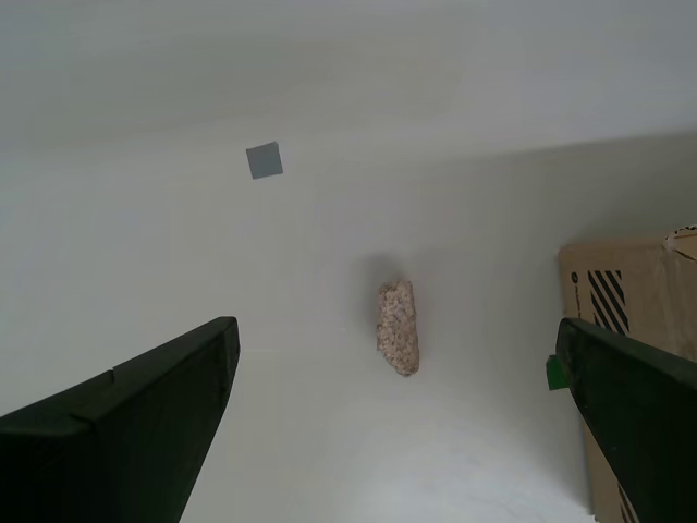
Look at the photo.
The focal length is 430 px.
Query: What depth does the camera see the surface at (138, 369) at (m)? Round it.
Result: I'd estimate 0.07 m.
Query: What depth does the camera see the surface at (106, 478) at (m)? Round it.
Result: I'd estimate 0.06 m.
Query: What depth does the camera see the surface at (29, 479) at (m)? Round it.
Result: I'd estimate 0.05 m.
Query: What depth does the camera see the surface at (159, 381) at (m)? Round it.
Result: I'd estimate 0.07 m.
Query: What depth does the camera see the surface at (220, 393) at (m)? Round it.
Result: I'd estimate 0.10 m.
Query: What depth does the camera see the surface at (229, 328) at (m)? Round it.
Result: I'd estimate 0.10 m.
